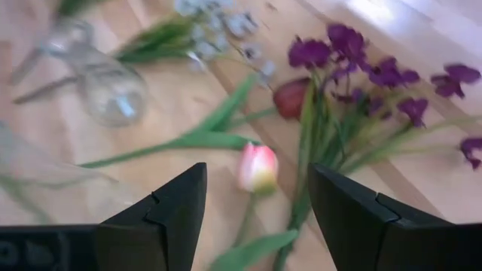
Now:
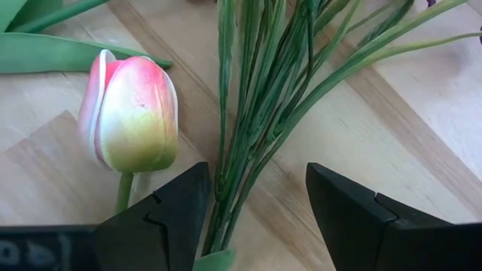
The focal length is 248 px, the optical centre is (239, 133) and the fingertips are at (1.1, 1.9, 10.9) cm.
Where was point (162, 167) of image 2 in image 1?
[268, 195]
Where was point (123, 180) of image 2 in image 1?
[250, 197]
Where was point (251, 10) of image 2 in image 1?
[315, 127]
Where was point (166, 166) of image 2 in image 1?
[270, 195]
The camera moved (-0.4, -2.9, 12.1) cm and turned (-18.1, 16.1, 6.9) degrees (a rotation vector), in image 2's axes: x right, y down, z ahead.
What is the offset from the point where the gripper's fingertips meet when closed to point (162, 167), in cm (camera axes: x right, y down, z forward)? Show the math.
In image 1: (268, 195)
Lens distortion: small
Corrected for the turn = (268, 195) rotated by (18.1, -16.1, -6.9) degrees = (200, 116)
Shift in y = 116 − 167 = -51 px
Pixels from centre = 116 − 133 = -17 px
Depth = (focal length × move down − pixels from centre × move ahead) / shift = (248 × (-2.9) − (-17) × 12.1) / (-51) = (-719.2 − (-205.7)) / (-51) = -513.5 / (-51) = 10.1 cm
Right of the camera = (x − centre x) × depth / focal length = (162 − 239) × 10.1 / 248 = -3.1 cm
Down from the camera = (y − centre y) × depth / focal length = (167 − 133) × 10.1 / 248 = 1.4 cm
Offset = (right, down, depth) − fingertips = (-3.1, 1.4, 10.1) − (1.1, 1.9, 10.9) = (-4.2, -0.5, -0.8) cm
Between the fingers? maybe
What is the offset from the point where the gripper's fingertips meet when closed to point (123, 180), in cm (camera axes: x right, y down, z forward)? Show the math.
In image 1: (250, 197)
Lens distortion: small
Corrected for the turn = (250, 197) rotated by (18.1, -16.1, -6.9) degrees = (182, 120)
Shift in y = 120 − 180 = -60 px
Pixels from centre = 120 − 133 = -13 px
Depth = (focal length × move down − pixels from centre × move ahead) / shift = (248 × (-2.9) − (-13) × 12.1) / (-60) = (-719.2 − (-157.3)) / (-60) = -561.9 / (-60) = 9.4 cm
Right of the camera = (x − centre x) × depth / focal length = (123 − 239) × 9.4 / 248 = -4.4 cm
Down from the camera = (y − centre y) × depth / focal length = (180 − 133) × 9.4 / 248 = 1.8 cm
Offset = (right, down, depth) − fingertips = (-4.4, 1.8, 9.4) − (1.1, 1.9, 10.9) = (-5.5, -0.1, -1.5) cm
Between the fingers? no
